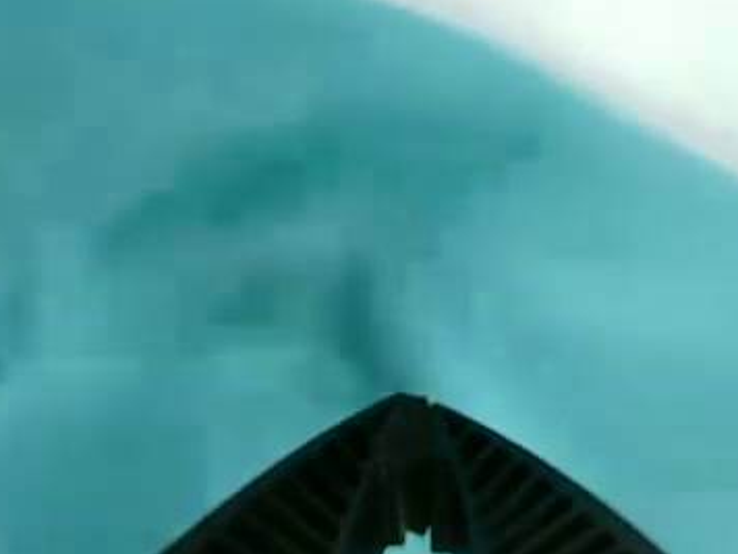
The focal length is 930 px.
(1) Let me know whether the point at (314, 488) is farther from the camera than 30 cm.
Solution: Nope
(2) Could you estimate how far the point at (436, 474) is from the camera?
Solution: 12.1 cm
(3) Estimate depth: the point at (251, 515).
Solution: 10.7 cm
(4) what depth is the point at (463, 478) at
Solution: 11.4 cm
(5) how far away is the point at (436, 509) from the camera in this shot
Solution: 12.0 cm
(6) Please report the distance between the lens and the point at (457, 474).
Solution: 11.5 cm
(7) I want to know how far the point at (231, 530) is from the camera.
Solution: 10.4 cm
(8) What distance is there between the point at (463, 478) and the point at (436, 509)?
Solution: 0.9 cm
